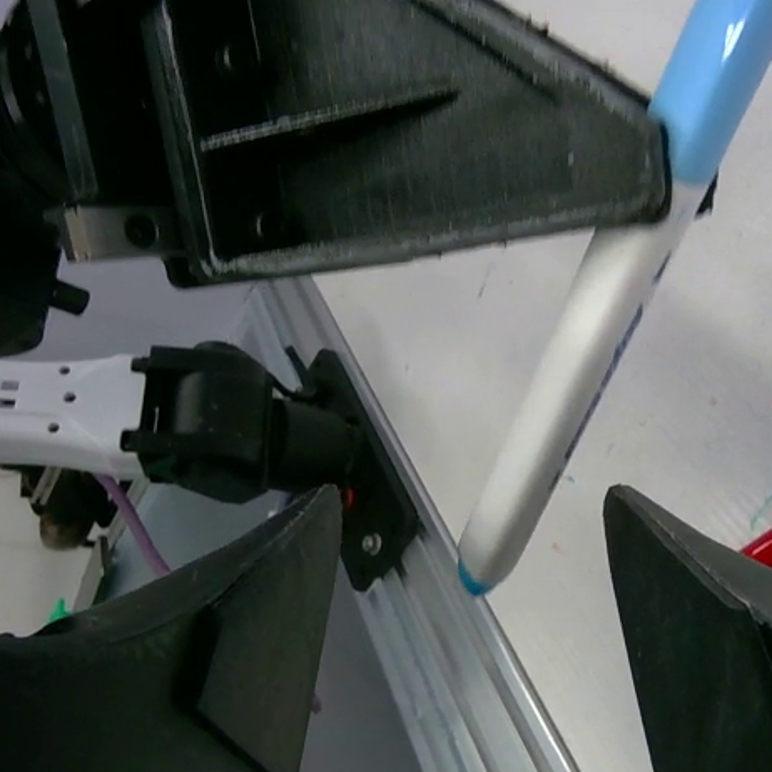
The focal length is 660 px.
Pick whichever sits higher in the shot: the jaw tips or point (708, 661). The jaw tips
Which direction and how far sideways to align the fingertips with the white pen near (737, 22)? Right 3.3cm
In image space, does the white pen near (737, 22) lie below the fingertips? No
